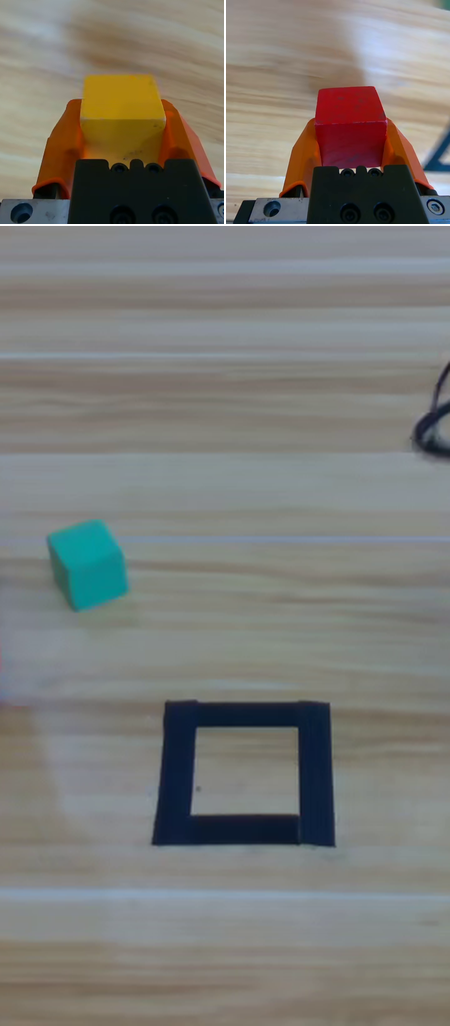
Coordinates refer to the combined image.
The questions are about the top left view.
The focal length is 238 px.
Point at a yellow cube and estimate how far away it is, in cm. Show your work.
Location: (122, 114)
Edge pixels: (80, 120), (166, 120)
Size in the image = 166 - 80 = 86 px
Physical size ≈ 4.3 cm
Distance from the camera = focal length * physical size / size in the image = 238 * 4.3 / 86 = 11.9 cm
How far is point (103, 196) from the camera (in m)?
0.07
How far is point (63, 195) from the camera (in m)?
0.09
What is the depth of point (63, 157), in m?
0.10
